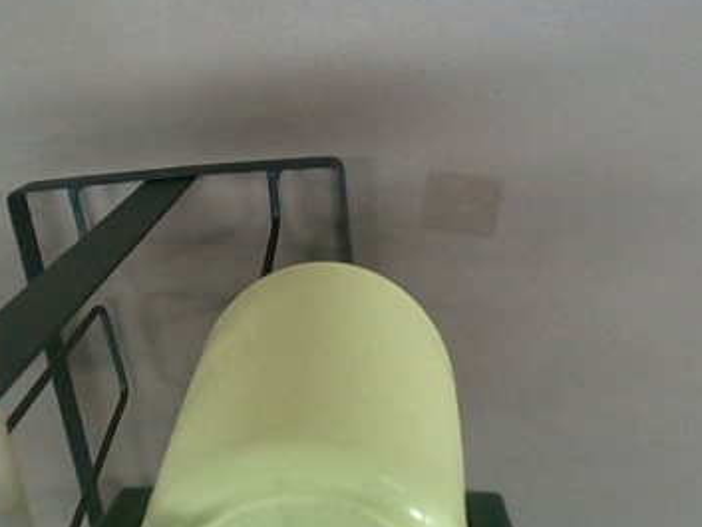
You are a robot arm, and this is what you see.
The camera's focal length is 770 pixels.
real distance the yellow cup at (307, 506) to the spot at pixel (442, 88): 20.1 cm.
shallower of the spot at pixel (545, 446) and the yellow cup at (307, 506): The yellow cup at (307, 506).
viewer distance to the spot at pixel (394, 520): 12.1 cm.
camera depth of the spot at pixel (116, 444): 35.0 cm.
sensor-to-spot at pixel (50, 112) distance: 29.7 cm.
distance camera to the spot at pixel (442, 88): 28.8 cm.
